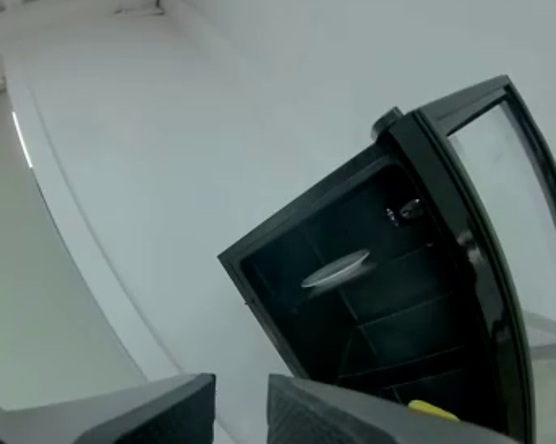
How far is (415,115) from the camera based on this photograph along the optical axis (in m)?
0.24

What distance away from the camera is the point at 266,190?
1.08m

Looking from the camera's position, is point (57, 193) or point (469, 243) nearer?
point (469, 243)

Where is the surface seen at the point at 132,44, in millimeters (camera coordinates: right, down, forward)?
(-755, -1008, 1085)

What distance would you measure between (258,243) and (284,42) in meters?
0.98

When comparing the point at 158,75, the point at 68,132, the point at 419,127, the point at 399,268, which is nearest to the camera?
the point at 419,127

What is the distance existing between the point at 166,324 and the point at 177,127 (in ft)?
2.71

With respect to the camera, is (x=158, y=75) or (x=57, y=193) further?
(x=158, y=75)

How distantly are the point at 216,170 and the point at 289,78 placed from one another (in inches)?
20.45

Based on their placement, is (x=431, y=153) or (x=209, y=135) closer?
(x=431, y=153)

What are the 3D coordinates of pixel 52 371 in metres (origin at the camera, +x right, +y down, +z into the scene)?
(-0.868, 0.558, 0.601)

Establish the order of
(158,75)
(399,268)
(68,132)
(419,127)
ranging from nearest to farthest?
(419,127) < (399,268) < (68,132) < (158,75)

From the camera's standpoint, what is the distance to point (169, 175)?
0.92 m

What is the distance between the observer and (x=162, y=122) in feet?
3.24

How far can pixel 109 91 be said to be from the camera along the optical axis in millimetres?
927

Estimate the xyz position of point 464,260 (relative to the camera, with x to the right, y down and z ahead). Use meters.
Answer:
(0.230, 0.039, 0.267)

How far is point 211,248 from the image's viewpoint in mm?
888

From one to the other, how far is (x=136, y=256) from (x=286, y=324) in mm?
589

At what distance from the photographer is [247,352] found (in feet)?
2.65

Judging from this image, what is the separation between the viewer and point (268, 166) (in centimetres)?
113.0

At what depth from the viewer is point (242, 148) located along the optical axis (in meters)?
1.11

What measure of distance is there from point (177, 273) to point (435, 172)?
0.79 metres

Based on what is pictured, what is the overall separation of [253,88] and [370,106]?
0.58 meters
